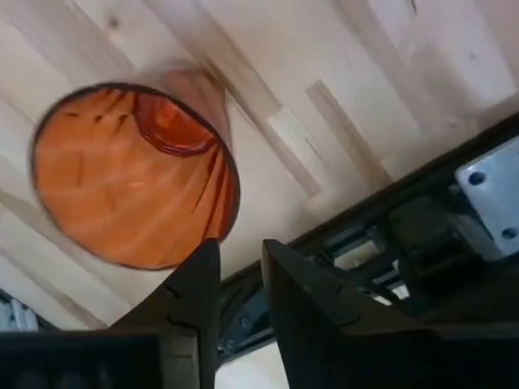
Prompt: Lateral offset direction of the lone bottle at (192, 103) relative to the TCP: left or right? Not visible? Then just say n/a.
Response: n/a

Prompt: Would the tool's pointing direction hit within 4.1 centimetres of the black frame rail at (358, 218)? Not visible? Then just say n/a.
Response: No.

